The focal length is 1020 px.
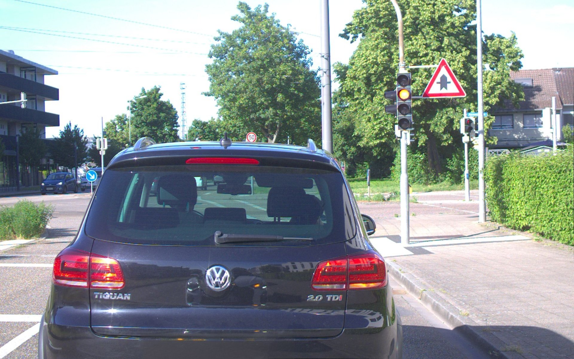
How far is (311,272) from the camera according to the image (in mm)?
4697

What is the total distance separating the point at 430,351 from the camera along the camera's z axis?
876 cm

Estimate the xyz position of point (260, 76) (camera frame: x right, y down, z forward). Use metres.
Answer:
(-1.58, -6.35, 66.06)

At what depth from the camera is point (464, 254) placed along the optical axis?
55.5 ft

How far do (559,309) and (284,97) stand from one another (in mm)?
59845

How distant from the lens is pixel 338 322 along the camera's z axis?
15.6 ft

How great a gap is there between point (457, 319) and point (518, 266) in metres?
4.75

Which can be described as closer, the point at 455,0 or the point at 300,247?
the point at 300,247

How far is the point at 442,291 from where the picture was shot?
1204cm

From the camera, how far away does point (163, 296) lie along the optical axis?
15.3ft

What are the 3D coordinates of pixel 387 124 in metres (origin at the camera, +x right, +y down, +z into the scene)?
(4.91, -2.47, 49.23)

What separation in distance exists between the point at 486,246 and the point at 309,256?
1423cm

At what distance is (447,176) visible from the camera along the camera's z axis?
170 feet

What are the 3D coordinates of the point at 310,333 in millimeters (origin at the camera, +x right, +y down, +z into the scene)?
(117, 717, 4701)

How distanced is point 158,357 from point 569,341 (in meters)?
4.79

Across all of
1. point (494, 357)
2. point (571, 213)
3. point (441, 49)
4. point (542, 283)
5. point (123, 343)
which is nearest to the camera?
point (123, 343)

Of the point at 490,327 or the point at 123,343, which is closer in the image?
the point at 123,343

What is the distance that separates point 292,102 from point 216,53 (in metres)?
6.18

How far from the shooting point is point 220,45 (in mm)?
69432

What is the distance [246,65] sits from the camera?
6844cm

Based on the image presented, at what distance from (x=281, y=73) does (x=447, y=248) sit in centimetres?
4869

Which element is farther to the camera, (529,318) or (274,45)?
(274,45)

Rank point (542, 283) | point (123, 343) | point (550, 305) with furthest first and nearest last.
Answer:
point (542, 283)
point (550, 305)
point (123, 343)
